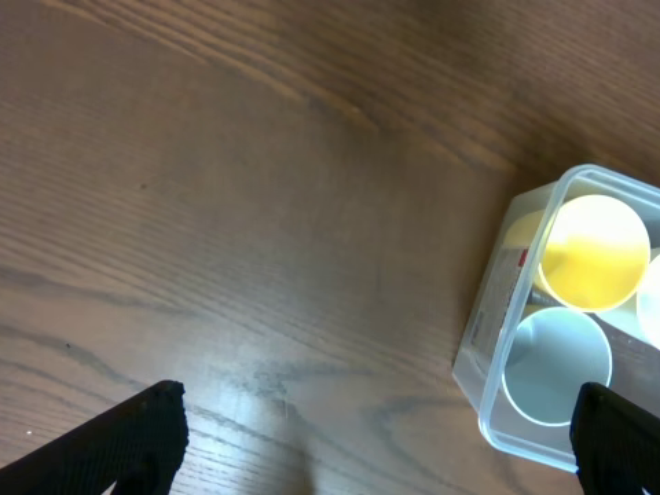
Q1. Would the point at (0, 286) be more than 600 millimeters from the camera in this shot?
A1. no

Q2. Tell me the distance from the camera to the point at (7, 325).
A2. 347 millimeters, roughly.

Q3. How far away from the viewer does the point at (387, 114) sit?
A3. 351 millimeters or so.

